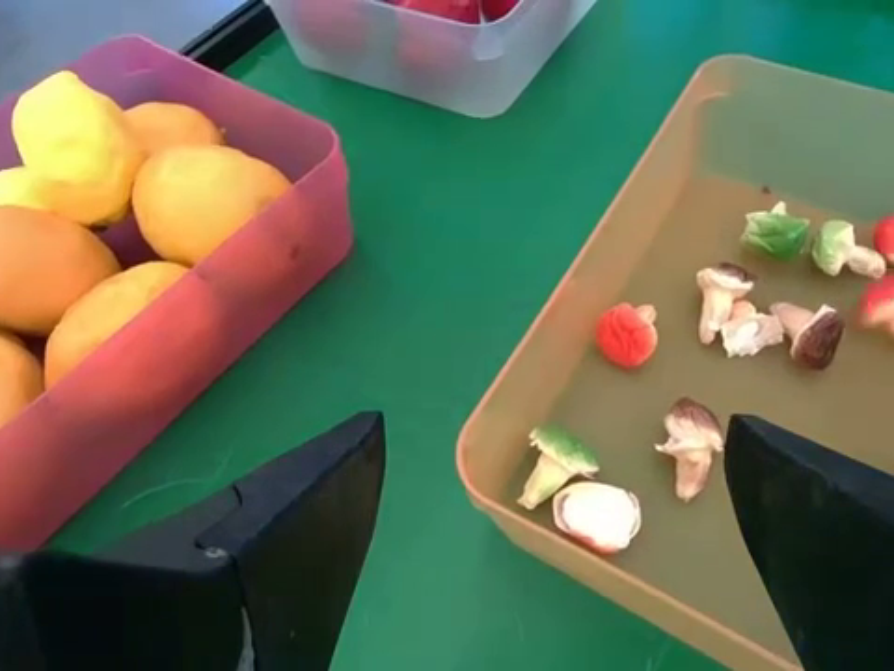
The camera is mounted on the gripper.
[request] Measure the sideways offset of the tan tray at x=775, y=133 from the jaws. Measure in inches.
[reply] right 5.4
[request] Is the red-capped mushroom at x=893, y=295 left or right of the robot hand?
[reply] right
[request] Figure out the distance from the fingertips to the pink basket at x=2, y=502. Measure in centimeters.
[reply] 23.0
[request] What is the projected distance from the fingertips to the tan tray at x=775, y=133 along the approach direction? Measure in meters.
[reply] 0.228
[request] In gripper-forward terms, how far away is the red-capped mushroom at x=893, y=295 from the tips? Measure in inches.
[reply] 6.6
